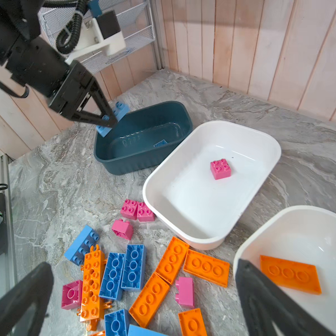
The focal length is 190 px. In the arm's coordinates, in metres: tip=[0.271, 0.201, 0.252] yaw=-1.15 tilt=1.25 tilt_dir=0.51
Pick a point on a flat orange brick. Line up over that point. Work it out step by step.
Flat orange brick: pixel (291, 274)
Going straight down, the gripper lands at: (184, 325)
Error right in the picture ≈ 0.151 m
Error up in the picture ≈ 0.045 m
Picture right, in the arm's axes = (cos(yaw), sin(yaw)) = (cos(-1.15), sin(-1.15)) = (0.408, -0.913)
Picture up, in the arm's axes = (-sin(yaw), cos(yaw)) = (0.913, 0.408)
Move = error right · picture right + error up · picture up = 0.151 · (0.408, -0.913) + 0.045 · (0.913, 0.408) = (0.103, -0.120) m
New position = tip + move = (0.271, 0.201) + (0.103, -0.120) = (0.374, 0.081) m
Distance to move = √(0.103² + (-0.120)²) = 0.158 m
Lined up before moving (within 0.02 m)? 0.158 ≥ 0.02, so no
